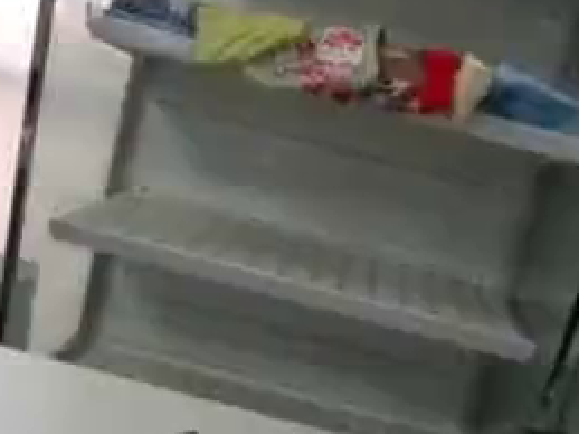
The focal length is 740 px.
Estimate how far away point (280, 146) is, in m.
1.624
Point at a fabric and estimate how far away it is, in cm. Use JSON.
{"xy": [238, 36], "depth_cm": 122.0}
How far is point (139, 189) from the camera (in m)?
1.673
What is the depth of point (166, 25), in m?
1.287
